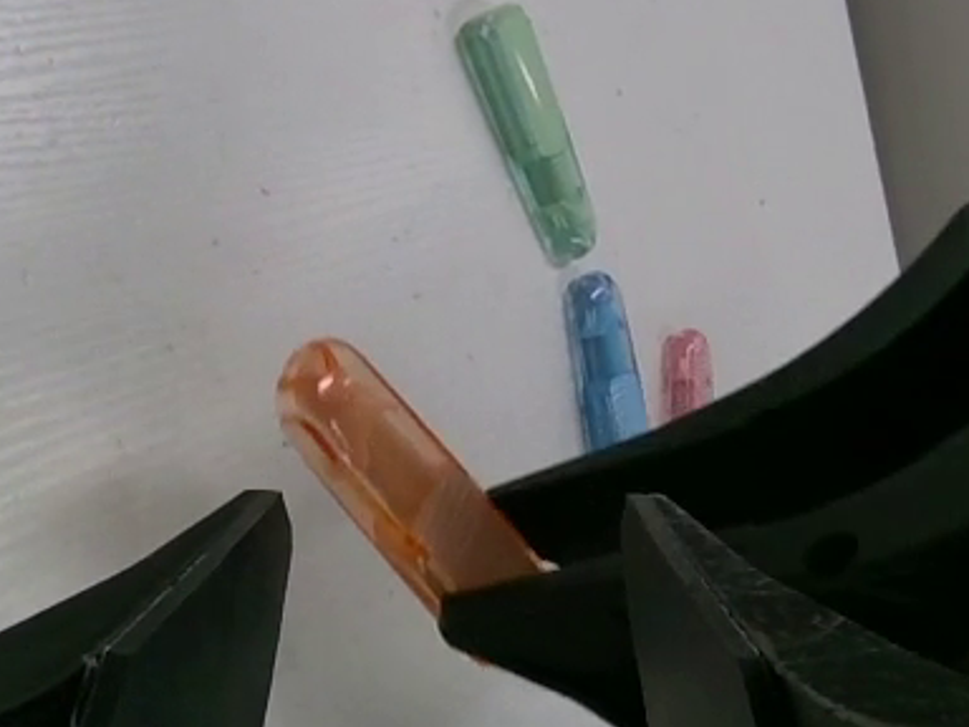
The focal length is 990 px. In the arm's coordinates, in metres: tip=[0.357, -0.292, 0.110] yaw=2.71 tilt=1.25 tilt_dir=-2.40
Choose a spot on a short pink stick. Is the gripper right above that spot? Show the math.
Short pink stick: pixel (685, 369)
Spot straight below the gripper: (127, 533)
Gap right in the picture ≈ 0.226 m
Gap up in the picture ≈ 0.070 m
Picture right, in the arm's axes = (cos(yaw), sin(yaw)) = (cos(2.71), sin(2.71)) = (-0.908, 0.418)
Picture up, in the arm's axes = (-sin(yaw), cos(yaw)) = (-0.418, -0.908)
Move = gap right × picture right + gap up × picture up = 0.226 × (-0.908, 0.418) + 0.070 × (-0.418, -0.908) = (-0.234, 0.031) m
New position = tip + move = (0.357, -0.292) + (-0.234, 0.031) = (0.123, -0.261) m
Distance to move = √((-0.234)² + 0.031²) = 0.236 m
Lined up (within 0.02 m)? 0.236 ≥ 0.02, so no
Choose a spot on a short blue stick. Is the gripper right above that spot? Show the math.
Short blue stick: pixel (604, 359)
Spot straight below the gripper: (127, 533)
Gap right in the picture ≈ 0.167 m
Gap up in the picture ≈ 0.064 m
Picture right, in the arm's axes = (cos(yaw), sin(yaw)) = (cos(2.71), sin(2.71)) = (-0.908, 0.418)
Picture up, in the arm's axes = (-sin(yaw), cos(yaw)) = (-0.418, -0.908)
Move = gap right × picture right + gap up × picture up = 0.167 × (-0.908, 0.418) + 0.064 × (-0.418, -0.908) = (-0.178, 0.012) m
New position = tip + move = (0.357, -0.292) + (-0.178, 0.012) = (0.179, -0.280) m
Distance to move = √((-0.178)² + 0.012²) = 0.178 m
Lined up (within 0.02 m)? 0.178 ≥ 0.02, so no
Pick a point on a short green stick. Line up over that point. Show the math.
Short green stick: pixel (528, 132)
Spot straight below the gripper: (127, 533)
Gap right in the picture ≈ 0.122 m
Gap up in the picture ≈ 0.130 m
Picture right, in the arm's axes = (cos(yaw), sin(yaw)) = (cos(2.71), sin(2.71)) = (-0.908, 0.418)
Picture up, in the arm's axes = (-sin(yaw), cos(yaw)) = (-0.418, -0.908)
Move = gap right × picture right + gap up × picture up = 0.122 × (-0.908, 0.418) + 0.130 × (-0.418, -0.908) = (-0.165, -0.067) m
New position = tip + move = (0.357, -0.292) + (-0.165, -0.067) = (0.192, -0.359) m
Distance to move = √((-0.165)² + (-0.067)²) = 0.178 m
Already lined up (within 0.02 m)? 0.178 ≥ 0.02, so no
